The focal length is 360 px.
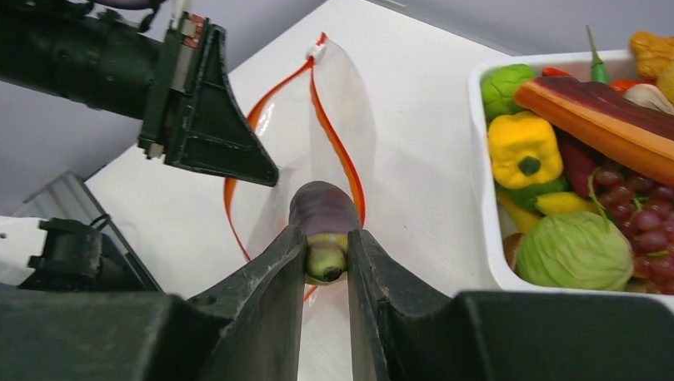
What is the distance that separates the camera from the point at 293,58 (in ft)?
2.47

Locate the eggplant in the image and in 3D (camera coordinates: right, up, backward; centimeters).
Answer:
(324, 215), at (-0.5, -1.0, -14.9)

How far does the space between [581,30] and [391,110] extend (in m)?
0.33

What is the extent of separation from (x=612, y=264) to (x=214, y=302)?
36.4cm

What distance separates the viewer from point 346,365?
43.2 centimetres

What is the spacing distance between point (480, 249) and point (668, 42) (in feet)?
1.03

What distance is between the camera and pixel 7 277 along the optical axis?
382 millimetres

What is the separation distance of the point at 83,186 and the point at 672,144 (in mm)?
841

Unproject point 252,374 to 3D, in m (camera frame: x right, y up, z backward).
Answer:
(-0.015, -0.032, -0.061)

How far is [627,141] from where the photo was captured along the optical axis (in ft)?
1.05

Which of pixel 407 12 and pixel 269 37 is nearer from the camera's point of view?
pixel 407 12

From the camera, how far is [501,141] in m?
0.37

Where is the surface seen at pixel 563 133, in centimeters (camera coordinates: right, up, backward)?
(23.9, 6.0, -37.8)

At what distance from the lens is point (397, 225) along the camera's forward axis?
0.52 metres

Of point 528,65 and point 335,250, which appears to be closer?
point 335,250

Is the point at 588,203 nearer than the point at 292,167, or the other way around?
the point at 292,167

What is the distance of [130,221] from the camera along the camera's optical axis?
598mm

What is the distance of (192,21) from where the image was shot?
0.732 feet
